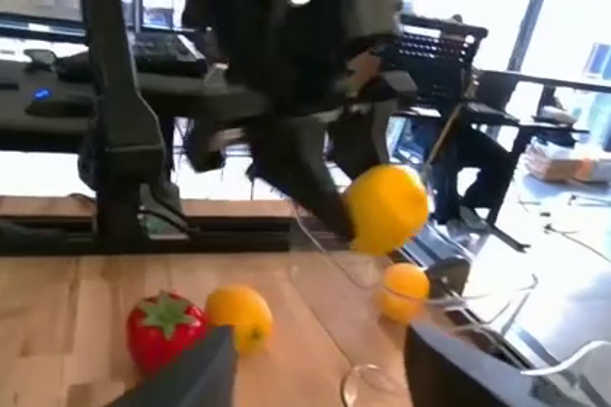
Prompt: Measure the gap from the fingertips to the round yellow-orange lemon-shaped fruit at pixel (235, 307).
Response: 329mm

Prompt: How far in front of the tool tip does the tomato at pixel (166, 323) sit along the tool axis, ignoring sideways offset?
Response: 247mm

Prompt: Is the gripper going to be short of the lemon at pixel (387, 194) even after moving 300mm in the direction it points? True or false?
Response: False

Prompt: how much do we shift the wrist sideways to center the fingers on the lemon at pixel (387, 194)
Response: Right: 48mm

Prompt: Horizontal alignment with the tomato at pixel (166, 323) requires moving which way, left or right?
Response: Left

